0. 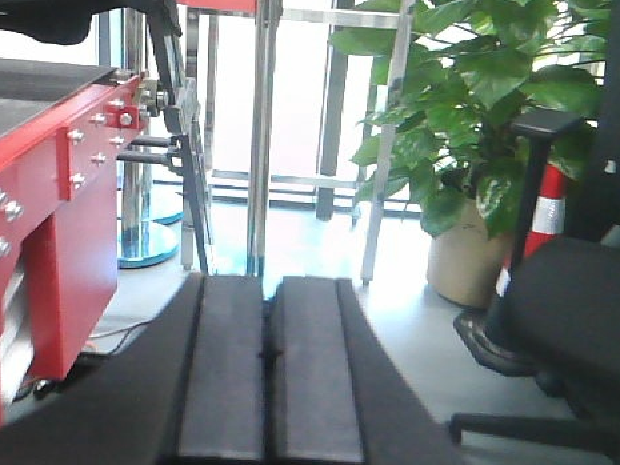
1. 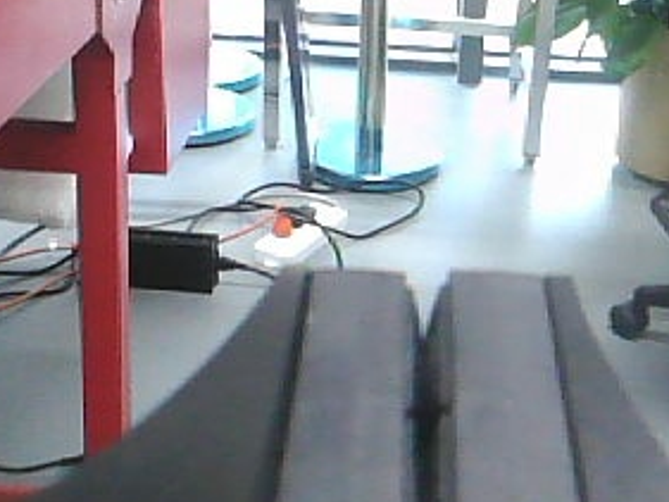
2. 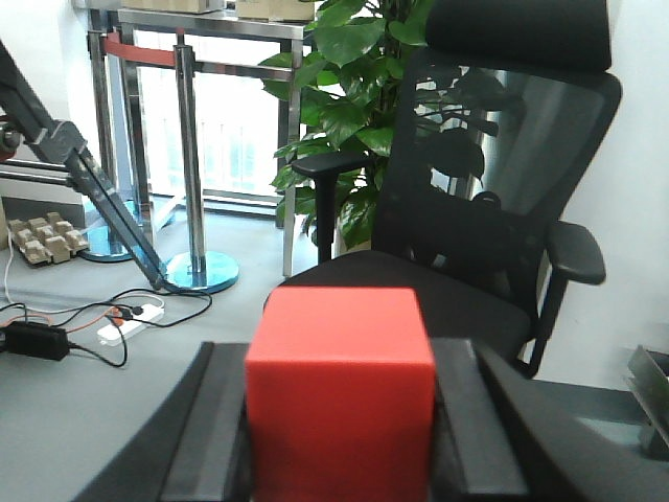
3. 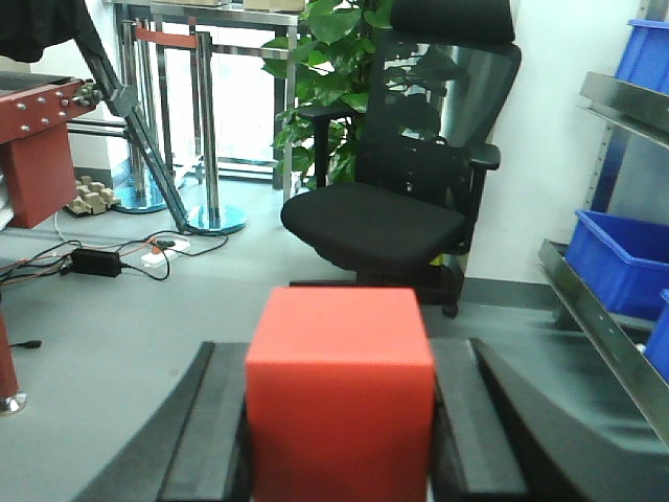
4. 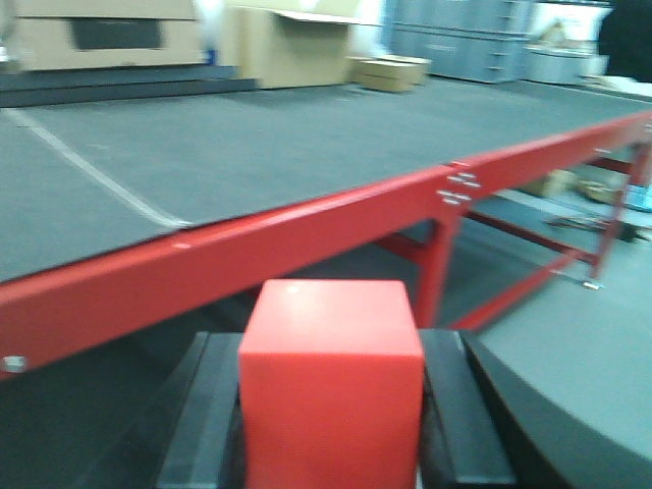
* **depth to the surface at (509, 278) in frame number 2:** 4 ft
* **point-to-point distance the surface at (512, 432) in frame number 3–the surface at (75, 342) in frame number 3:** 6 ft
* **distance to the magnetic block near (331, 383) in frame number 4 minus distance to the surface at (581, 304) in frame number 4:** -7 ft
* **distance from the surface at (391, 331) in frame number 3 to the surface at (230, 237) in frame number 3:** 8 ft
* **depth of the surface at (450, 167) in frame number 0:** 6 ft
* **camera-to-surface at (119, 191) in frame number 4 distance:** 3 ft
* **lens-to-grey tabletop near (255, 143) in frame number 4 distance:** 4 ft
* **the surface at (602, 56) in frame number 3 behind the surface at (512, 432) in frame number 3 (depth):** 5 ft
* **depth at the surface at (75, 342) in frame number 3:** 5 ft
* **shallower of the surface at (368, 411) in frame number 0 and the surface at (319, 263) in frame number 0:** the surface at (368, 411) in frame number 0
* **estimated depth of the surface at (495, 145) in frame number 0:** 6 ft
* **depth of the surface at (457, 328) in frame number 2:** 3 ft
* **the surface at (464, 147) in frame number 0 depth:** 6 ft
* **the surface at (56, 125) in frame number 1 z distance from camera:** 4 ft
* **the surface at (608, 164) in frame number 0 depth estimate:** 4 ft
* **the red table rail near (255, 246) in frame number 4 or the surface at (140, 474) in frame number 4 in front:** the surface at (140, 474) in frame number 4
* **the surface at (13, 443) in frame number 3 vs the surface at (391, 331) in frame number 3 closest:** the surface at (391, 331) in frame number 3
